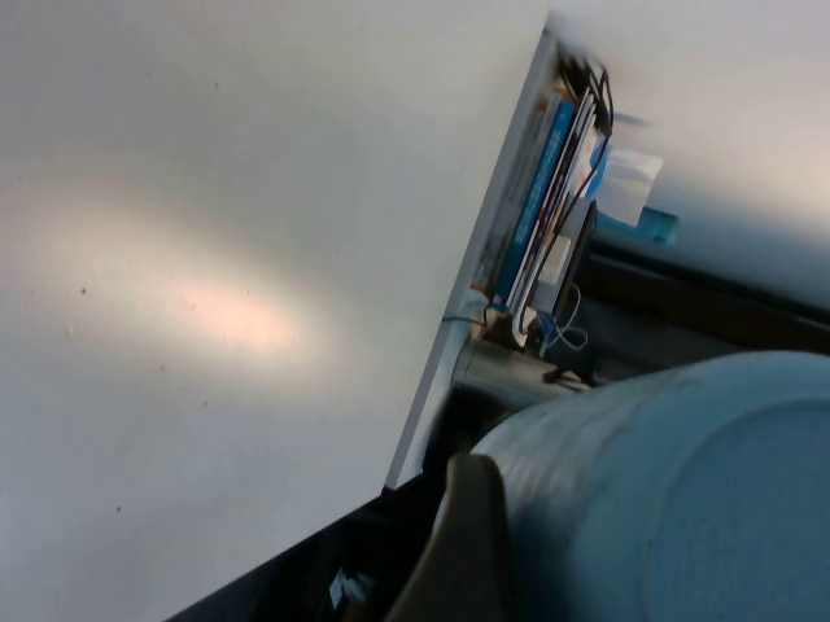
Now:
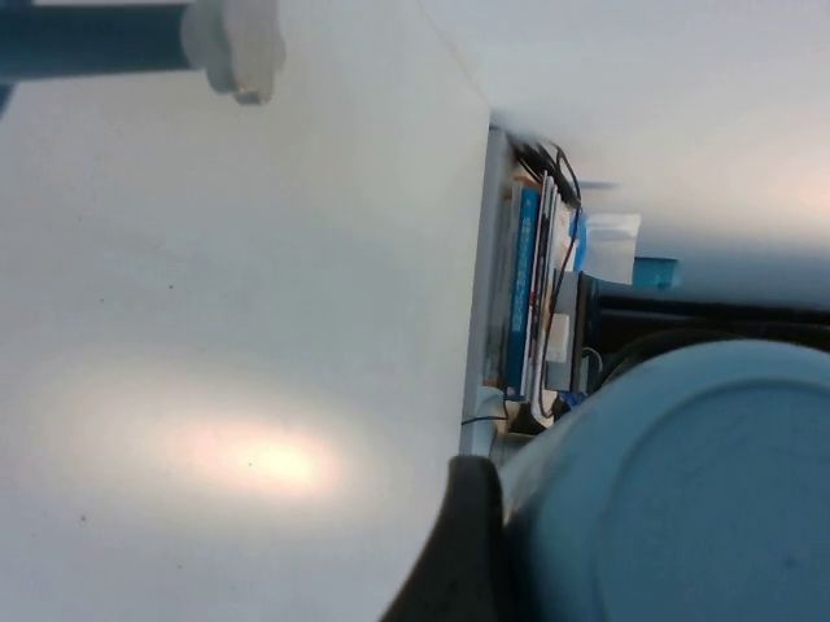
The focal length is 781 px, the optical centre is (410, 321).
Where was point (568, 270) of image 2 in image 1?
[582, 196]
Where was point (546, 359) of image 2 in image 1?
[538, 278]
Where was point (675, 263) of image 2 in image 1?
[675, 221]
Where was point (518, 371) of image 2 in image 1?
[509, 282]
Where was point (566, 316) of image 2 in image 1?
[568, 240]
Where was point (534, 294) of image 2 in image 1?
[545, 210]
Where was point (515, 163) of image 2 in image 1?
[557, 76]
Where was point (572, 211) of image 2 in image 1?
[601, 138]
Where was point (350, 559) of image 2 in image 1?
[316, 416]
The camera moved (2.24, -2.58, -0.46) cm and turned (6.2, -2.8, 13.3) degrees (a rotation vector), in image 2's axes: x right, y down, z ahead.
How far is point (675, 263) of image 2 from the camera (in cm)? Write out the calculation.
Match in image 1: (675, 221)
Lens distortion: small
Corrected for the turn = (675, 221) rotated by (-6.2, 2.8, -13.3) degrees = (694, 242)
Shift in y = 242 - 263 = -21 px
Pixels from centre = 242 - 321 = -79 px
Depth = (focal length · move down - pixels from centre · move ahead) / shift = (781 · (-2.58) - (-79) · (-0.46)) / (-21) = (-2014.98 - 36.34) / (-21) = -2051.32 / (-21) = 97.7 cm
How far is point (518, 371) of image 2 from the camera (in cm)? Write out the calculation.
Match in image 1: (509, 282)
Lens distortion: small
Corrected for the turn = (509, 282) rotated by (-6.2, 2.8, -13.3) degrees = (546, 340)
Shift in y = 340 - 371 = -31 px
Pixels from centre = 340 - 321 = 19 px
Depth = (focal length · move down - pixels from centre · move ahead) / shift = (781 · (-2.58) - 19 · (-0.46)) / (-31) = (-2014.98 - (-8.74)) / (-31) = -2006.24 / (-31) = 64.7 cm
